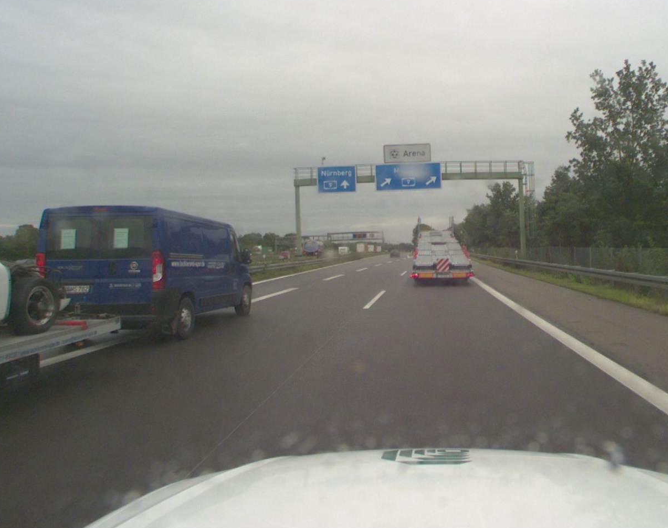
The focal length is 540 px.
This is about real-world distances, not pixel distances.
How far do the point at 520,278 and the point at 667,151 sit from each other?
10.1 metres

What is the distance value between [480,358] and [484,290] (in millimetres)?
11651

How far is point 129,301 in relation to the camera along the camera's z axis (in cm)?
790

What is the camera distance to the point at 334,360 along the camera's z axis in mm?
7427

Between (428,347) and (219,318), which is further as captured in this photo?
(219,318)

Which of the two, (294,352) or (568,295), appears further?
(568,295)

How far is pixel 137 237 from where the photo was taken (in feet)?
27.1

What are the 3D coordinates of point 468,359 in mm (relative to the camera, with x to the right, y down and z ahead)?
(1866, 1280, 7132)

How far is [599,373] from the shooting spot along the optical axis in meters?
6.06

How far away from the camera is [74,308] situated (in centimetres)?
770

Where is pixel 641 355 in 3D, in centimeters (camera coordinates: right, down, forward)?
(424, 126, 682)

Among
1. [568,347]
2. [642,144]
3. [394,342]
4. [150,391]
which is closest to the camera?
[150,391]

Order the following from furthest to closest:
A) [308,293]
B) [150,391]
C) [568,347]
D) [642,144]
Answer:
[642,144] > [308,293] > [568,347] > [150,391]

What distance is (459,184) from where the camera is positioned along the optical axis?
42.6 meters

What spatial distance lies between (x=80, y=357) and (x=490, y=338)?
590cm

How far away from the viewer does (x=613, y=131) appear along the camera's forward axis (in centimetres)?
2811

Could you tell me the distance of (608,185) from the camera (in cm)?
2543

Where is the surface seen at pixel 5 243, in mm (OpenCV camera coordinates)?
(-4236, -276, 7887)

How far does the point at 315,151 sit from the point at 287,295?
91.5 ft

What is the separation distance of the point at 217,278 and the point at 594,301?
9.69 metres

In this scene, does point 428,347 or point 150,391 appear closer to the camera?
point 150,391

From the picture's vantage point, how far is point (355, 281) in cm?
2520

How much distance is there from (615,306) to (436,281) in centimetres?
903
